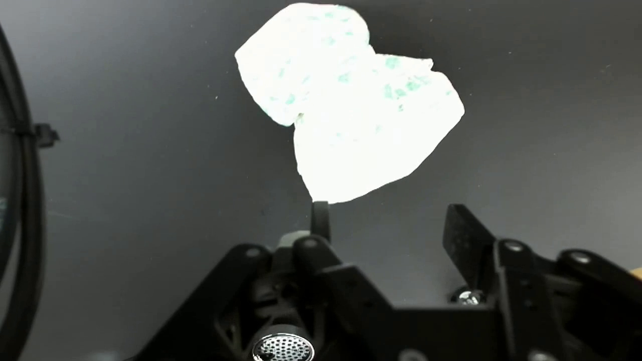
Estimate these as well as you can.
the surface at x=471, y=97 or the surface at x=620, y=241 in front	surface at x=471, y=97
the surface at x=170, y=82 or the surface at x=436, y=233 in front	surface at x=170, y=82
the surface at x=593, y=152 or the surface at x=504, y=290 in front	surface at x=504, y=290
